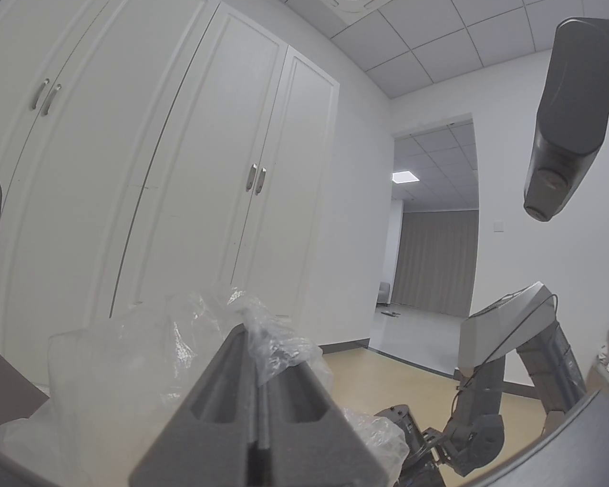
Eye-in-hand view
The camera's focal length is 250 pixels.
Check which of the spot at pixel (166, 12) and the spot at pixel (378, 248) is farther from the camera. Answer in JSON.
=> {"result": "spot at pixel (378, 248)"}
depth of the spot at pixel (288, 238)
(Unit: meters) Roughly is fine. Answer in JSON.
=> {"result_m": 1.1}
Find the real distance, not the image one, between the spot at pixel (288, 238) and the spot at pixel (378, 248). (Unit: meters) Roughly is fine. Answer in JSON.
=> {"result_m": 1.8}
